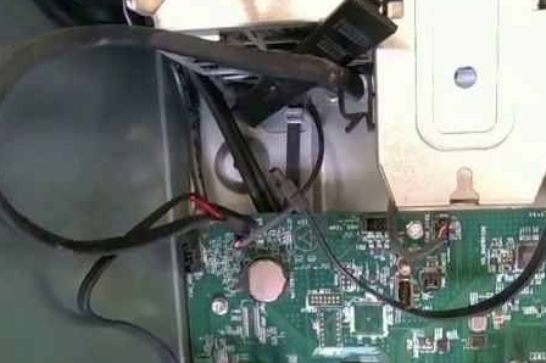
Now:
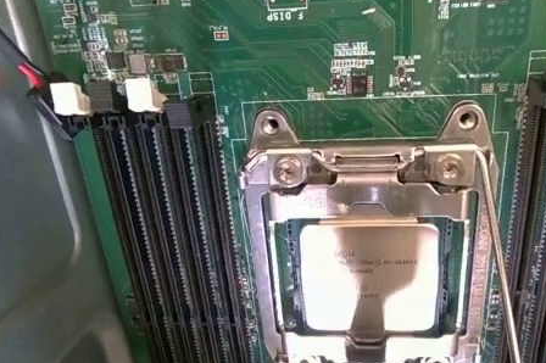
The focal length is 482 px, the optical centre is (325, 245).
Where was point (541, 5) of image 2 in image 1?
[467, 354]
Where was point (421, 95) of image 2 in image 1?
out of view
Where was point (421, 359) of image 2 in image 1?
out of view
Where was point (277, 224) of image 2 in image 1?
out of view
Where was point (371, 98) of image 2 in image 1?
out of view
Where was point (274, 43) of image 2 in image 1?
out of view
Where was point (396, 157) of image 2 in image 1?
out of view
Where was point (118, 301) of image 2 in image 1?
out of view
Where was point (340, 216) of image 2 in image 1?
out of view
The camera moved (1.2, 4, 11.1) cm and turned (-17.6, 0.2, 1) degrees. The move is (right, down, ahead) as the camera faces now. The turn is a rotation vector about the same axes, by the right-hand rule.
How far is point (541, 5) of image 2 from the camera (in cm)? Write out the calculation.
Match in image 1: (467, 354)
Lens distortion: small
Corrected for the turn = (467, 354) rotated by (17.6, -0.2, -1) degrees = (463, 202)
Parallax in y = 202 − 5 = 197 px
Pixels from centre = 202 − 245 = -43 px
Depth = (focal length × move down − pixels from centre × move ahead) ÷ parallax = (482 × 4 − (-43) × 11.1) ÷ 197 = (1928 − (-477.3)) ÷ 197 = 2405.3 ÷ 197 = 12.2 cm
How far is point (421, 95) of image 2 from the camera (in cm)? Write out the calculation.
Match in image 1: out of view, so can't triangulate
Depth ≈ 13.2 cm
